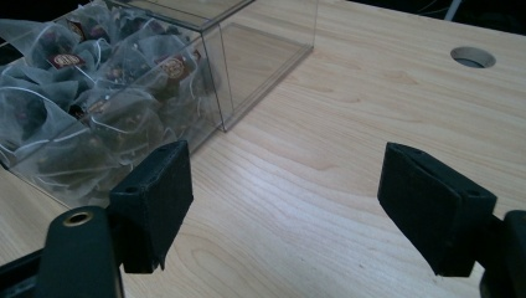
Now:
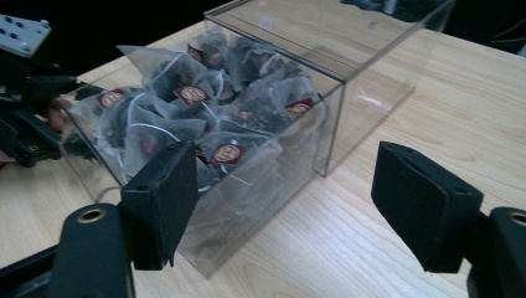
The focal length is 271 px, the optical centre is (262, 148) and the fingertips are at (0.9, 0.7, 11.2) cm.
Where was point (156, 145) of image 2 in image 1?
[29, 108]
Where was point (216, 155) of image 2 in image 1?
[89, 110]
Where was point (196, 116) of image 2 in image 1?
[70, 79]
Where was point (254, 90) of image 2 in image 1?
[120, 48]
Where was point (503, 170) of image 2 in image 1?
[381, 106]
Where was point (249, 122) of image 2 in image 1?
[120, 77]
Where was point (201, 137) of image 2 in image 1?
[77, 97]
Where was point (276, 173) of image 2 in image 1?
[159, 124]
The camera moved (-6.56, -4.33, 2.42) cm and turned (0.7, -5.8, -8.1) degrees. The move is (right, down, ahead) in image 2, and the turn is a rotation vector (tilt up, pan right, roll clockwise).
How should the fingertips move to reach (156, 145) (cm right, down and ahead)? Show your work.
In image 1: (29, 108)
Lens distortion: small
Corrected for the turn = (29, 108) rotated by (-0.7, 5.8, 8.1) degrees = (80, 86)
Shift in x = 80 - 156 = -76 px
Pixels from centre = 80 - 262 = -182 px
Depth = (focal length * move right - pixels from centre * move ahead) / shift = (271 * (-6.56) - (-182) * 2.42) / (-76) = (-1777.76 - (-440.44)) / (-76) = -1337.32 / (-76) = 17.6 cm
Right of the camera = (x - centre x) * depth / focal length = (156 - 262) * 17.6 / 271 = -6.9 cm
Down from the camera = (y - centre y) * depth / focal length = (145 - 148) * 17.6 / 271 = -0.2 cm
Offset = (right, down, depth) - fingertips = (-6.9, -0.2, 17.6) - (0.9, 0.7, 11.2) = (-7.8, -0.9, 6.4) cm
Between the fingers? no
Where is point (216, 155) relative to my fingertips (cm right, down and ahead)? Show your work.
In image 1: (89, 110)
Lens distortion: small
Corrected for the turn = (89, 110) rotated by (-0.7, 5.8, 8.1) degrees = (132, 95)
Shift in x = 132 - 216 = -84 px
Pixels from centre = 132 - 262 = -130 px
Depth = (focal length * move right - pixels from centre * move ahead) / shift = (271 * (-6.56) - (-130) * 2.42) / (-84) = (-1777.76 - (-314.6)) / (-84) = -1463.16 / (-84) = 17.4 cm
Right of the camera = (x - centre x) * depth / focal length = (216 - 262) * 17.4 / 271 = -3.0 cm
Down from the camera = (y - centre y) * depth / focal length = (155 - 148) * 17.4 / 271 = 0.4 cm
Offset = (right, down, depth) - fingertips = (-3.0, 0.4, 17.4) - (0.9, 0.7, 11.2) = (-3.9, -0.3, 6.2) cm
Between the fingers? no
